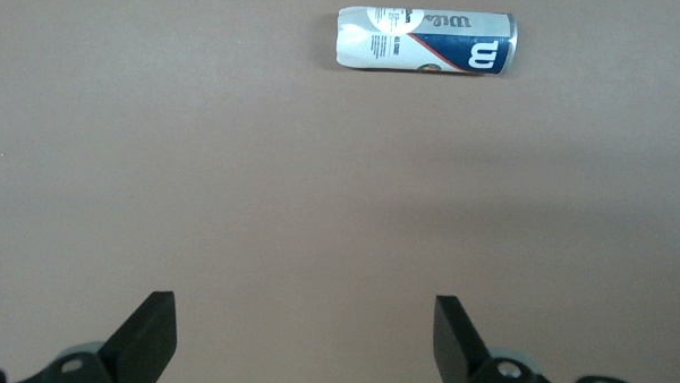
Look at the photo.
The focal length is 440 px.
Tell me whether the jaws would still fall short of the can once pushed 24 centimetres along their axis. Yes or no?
yes
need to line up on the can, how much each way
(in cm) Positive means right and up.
[8.4, 16.8]
